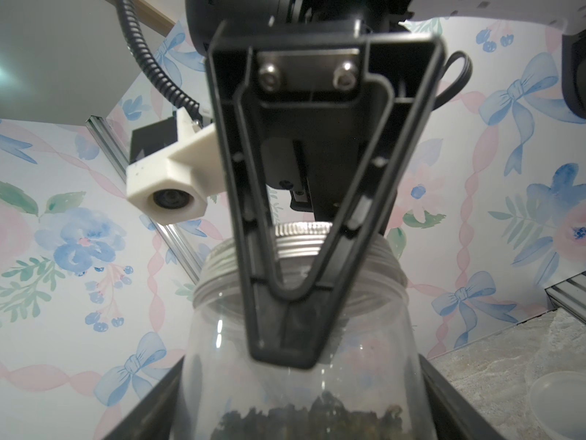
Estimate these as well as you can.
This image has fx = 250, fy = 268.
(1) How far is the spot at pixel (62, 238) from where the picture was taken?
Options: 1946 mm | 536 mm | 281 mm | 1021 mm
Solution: 536 mm
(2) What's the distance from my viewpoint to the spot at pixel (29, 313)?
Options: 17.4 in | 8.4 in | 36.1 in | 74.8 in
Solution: 17.4 in
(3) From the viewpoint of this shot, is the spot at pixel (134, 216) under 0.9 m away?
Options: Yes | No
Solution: Yes
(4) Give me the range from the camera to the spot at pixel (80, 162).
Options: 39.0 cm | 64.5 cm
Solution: 64.5 cm
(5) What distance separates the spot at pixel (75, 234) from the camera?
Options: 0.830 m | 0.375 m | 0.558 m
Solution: 0.558 m
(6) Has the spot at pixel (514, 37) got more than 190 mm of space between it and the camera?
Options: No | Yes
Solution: Yes
